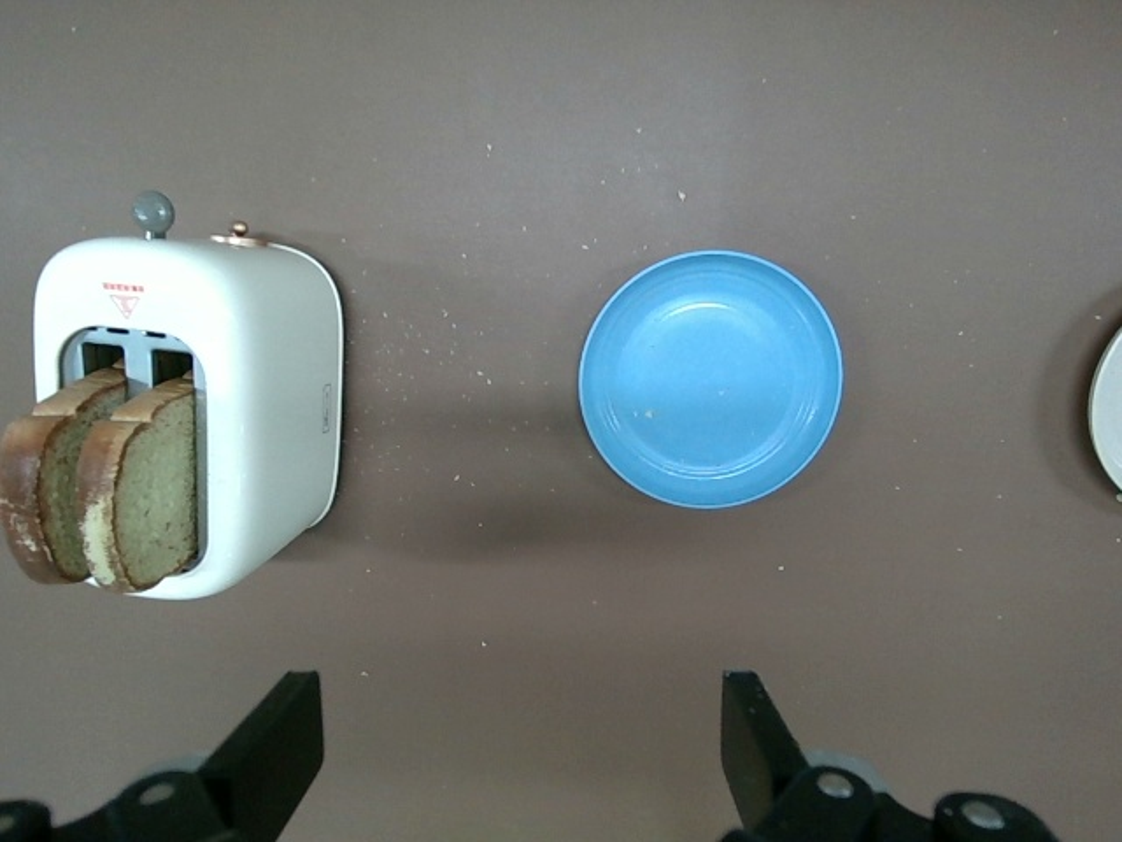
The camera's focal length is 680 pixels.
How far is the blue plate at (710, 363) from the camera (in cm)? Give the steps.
Physical size ~ 20.0 cm
Edges: (579, 379), (842, 379)
Size in pixels = 842 - 579 = 263 px
Distance from the camera = focal length * physical size / size in pixels = 680 * 20.0 / 263 = 51.7 cm
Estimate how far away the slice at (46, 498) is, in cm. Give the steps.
Physical size ~ 10.2 cm
Edges: (30, 576), (69, 387)
Size in pixels = sqrt((69 - 30)**2 + (576 - 387)**2) = 193 px
Distance from the camera = focal length * physical size / size in pixels = 680 * 10.2 / 193 = 35.9 cm
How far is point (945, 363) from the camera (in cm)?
53.1
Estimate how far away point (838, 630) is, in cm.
58.4
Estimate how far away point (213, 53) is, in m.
0.50
